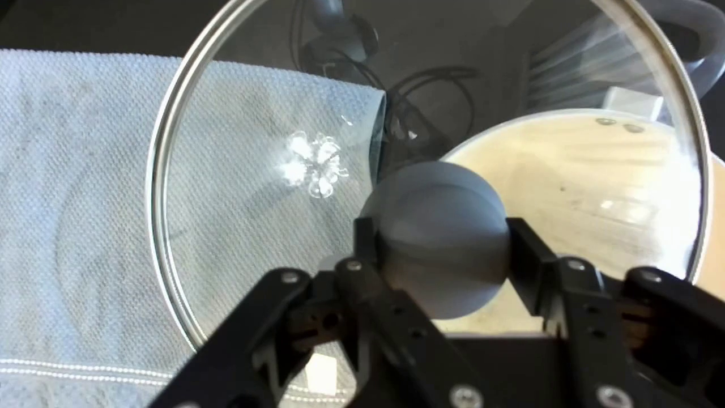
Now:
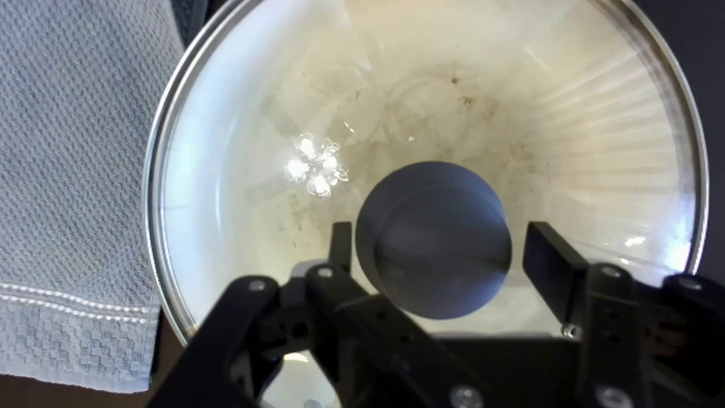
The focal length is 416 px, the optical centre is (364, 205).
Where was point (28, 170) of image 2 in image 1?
hidden
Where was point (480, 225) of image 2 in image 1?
moved
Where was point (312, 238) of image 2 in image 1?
[481, 323]
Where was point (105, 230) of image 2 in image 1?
hidden
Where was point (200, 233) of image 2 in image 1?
hidden
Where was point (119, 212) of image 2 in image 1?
hidden
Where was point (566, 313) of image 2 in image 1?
on the gripper
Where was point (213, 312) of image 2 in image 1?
on the gripper
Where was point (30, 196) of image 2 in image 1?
hidden
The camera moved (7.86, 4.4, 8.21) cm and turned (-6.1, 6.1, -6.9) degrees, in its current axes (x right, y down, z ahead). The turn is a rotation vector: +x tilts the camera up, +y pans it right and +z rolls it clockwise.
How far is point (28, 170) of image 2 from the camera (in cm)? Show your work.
Match in image 1: hidden, so can't triangulate
Estimated depth: about 26.4 cm
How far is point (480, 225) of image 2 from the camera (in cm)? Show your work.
Match in image 1: it moved, so can't triangulate
Estimated depth: about 16.1 cm
